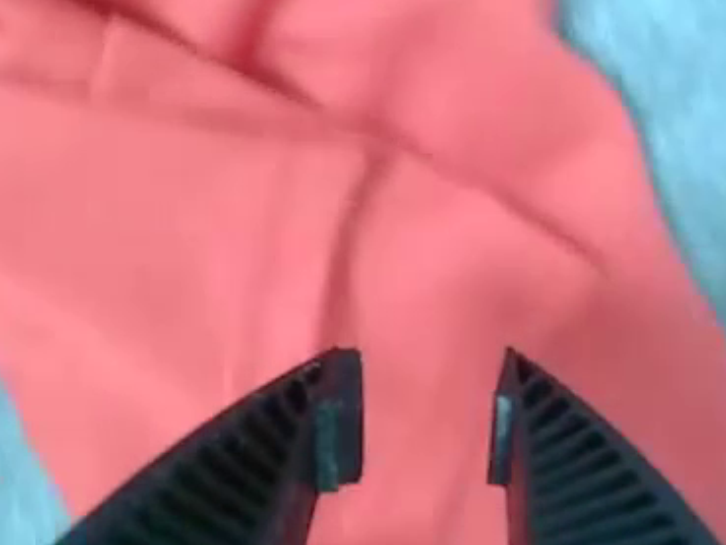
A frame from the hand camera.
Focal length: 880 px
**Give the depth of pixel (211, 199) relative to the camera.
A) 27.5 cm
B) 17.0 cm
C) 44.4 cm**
B)

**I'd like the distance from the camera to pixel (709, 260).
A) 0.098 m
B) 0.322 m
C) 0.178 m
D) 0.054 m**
C)

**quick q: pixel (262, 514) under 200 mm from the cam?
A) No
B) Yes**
B)

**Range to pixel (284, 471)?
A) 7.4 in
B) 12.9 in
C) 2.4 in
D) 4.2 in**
D)

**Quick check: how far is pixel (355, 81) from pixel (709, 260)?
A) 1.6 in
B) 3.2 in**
B)

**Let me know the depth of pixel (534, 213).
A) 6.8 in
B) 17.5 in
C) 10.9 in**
A)

